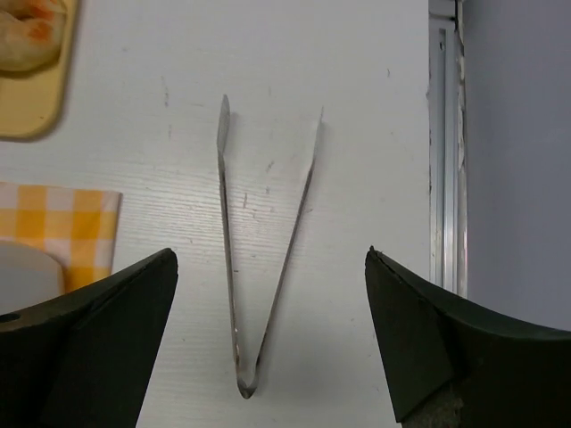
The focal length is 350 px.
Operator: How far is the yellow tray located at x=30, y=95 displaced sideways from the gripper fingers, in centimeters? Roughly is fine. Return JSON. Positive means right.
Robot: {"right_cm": -25}
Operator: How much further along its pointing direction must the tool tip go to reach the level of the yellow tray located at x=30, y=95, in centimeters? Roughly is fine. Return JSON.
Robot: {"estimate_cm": 23}
